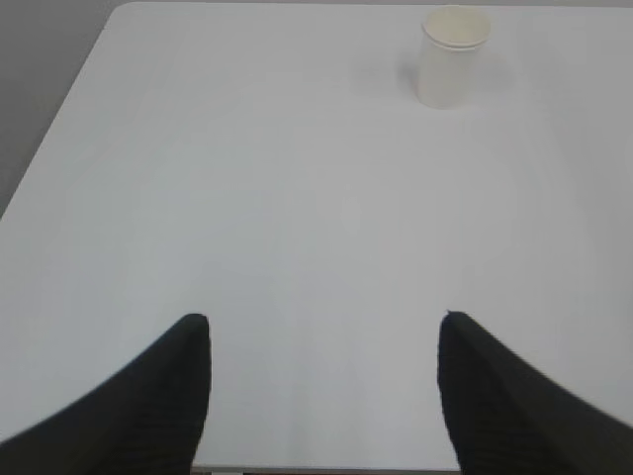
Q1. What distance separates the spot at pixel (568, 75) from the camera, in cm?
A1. 57.7 cm.

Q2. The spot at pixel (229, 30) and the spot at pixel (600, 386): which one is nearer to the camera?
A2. The spot at pixel (600, 386).

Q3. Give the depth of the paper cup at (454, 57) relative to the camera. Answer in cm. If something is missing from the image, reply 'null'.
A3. 48.6 cm.

